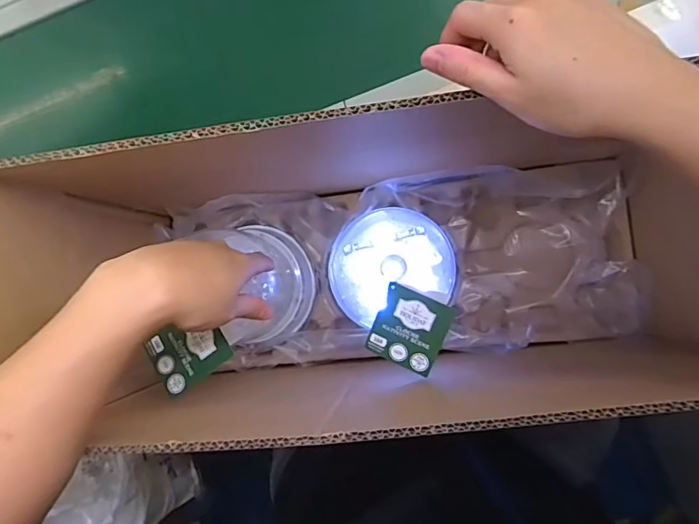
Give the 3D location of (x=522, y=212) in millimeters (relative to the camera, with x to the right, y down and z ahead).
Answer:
(213, -61, 623)

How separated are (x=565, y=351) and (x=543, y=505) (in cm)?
19.9

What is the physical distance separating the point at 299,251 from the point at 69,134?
0.41m

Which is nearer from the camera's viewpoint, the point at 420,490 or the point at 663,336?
the point at 663,336

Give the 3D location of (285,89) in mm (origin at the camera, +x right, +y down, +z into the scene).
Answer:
(-97, -262, 769)

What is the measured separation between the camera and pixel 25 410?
0.932 ft

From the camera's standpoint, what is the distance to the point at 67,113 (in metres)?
0.73

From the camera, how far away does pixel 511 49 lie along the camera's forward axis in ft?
0.91

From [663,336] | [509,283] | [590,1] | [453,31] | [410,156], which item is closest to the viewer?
[590,1]

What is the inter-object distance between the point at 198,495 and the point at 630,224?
640 millimetres

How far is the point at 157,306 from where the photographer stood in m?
0.31

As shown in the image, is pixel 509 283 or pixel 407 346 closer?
pixel 407 346

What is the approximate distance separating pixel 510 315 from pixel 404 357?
0.20m

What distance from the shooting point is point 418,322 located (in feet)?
1.48

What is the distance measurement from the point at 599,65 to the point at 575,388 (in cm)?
24.5

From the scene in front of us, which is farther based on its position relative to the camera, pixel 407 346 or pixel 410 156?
pixel 410 156

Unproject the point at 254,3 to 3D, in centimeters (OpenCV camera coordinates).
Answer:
(-13.5, -36.8, 71.9)

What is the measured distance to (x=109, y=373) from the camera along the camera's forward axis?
299 millimetres

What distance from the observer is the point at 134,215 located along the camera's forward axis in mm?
565

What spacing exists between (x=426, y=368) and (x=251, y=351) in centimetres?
26.7

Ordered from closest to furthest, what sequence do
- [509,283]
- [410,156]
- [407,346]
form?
[407,346] → [509,283] → [410,156]

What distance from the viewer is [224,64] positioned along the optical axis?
760mm

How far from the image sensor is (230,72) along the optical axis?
2.506ft
